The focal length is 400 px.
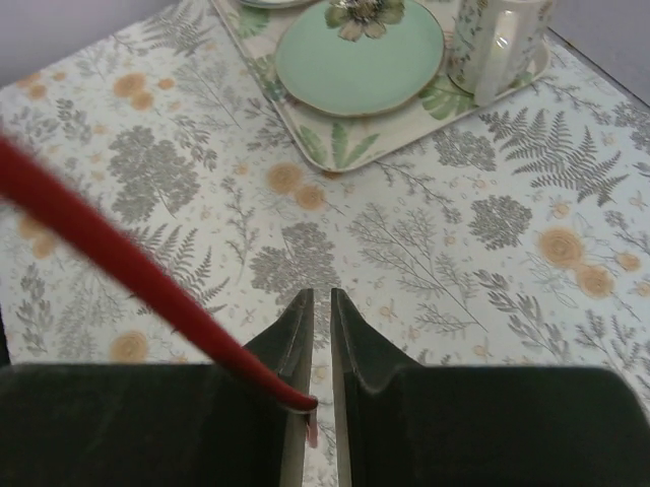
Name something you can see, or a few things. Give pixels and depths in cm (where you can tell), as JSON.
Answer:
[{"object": "mint-green round plate", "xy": [356, 61], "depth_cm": 47.9}, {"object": "thin red cable", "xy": [122, 258]}, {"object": "white floral mug", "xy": [498, 41], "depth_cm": 35.1}, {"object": "cream tray", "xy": [335, 152], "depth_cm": 44.5}]

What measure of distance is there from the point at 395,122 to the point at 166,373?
451mm

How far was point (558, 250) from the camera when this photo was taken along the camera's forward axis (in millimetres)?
374

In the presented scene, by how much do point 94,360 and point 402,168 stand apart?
36.9 centimetres

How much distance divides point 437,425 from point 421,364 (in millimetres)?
44

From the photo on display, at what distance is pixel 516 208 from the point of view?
1.297 feet

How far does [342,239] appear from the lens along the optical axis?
406 millimetres

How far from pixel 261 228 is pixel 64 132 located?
320 millimetres

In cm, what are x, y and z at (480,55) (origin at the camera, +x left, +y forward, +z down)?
(-15.5, 39.5, -19.3)

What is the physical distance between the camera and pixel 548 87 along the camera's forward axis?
0.449 m

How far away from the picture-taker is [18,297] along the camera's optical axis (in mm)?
428

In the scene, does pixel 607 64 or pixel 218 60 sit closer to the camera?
pixel 607 64

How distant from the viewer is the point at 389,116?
454 mm

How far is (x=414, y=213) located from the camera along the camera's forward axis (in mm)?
408

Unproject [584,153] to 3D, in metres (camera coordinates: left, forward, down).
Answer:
(-0.269, 0.410, -0.098)

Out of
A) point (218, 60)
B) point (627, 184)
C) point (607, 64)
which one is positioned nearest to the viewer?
point (627, 184)

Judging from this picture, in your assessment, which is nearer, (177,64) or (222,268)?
(222,268)

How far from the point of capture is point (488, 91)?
1.263 ft
